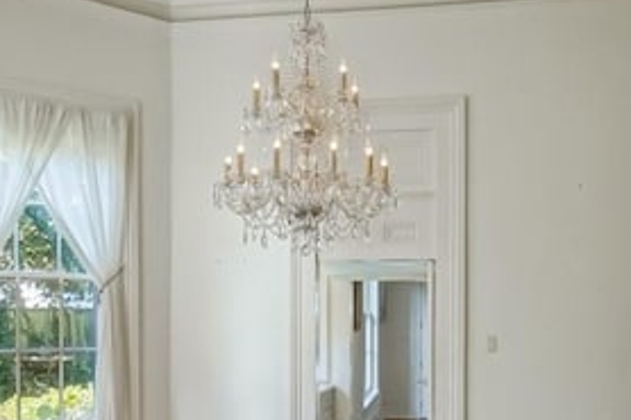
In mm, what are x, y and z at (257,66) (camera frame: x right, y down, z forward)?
(-382, -926, 4548)

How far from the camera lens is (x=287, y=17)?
456 centimetres

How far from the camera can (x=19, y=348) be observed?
3.97 meters

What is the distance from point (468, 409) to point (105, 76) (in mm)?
3203

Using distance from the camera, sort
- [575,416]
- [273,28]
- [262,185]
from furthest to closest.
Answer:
[273,28]
[575,416]
[262,185]

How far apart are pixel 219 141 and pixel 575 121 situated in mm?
2326

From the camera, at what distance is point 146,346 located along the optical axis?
4253 mm

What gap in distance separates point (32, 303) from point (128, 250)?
0.66m

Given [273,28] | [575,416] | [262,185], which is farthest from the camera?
[273,28]

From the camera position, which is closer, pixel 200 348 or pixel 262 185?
pixel 262 185

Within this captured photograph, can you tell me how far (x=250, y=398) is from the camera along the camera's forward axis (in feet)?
13.9

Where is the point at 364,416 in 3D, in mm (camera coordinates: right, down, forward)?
(552, 2350, 6955)

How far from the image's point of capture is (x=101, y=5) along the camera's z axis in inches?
176

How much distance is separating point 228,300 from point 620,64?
9.66 ft

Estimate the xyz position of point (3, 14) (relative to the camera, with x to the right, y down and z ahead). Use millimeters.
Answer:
(-1874, -1135, 4180)

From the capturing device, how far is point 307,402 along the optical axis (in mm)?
4194

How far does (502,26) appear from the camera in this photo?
14.1 feet

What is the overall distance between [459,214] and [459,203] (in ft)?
0.24

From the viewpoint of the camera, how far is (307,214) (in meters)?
2.75

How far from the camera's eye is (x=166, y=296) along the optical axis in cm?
440

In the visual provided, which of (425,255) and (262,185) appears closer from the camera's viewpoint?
(262,185)

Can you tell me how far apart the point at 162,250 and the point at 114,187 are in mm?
514

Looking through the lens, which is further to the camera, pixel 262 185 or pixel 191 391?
pixel 191 391
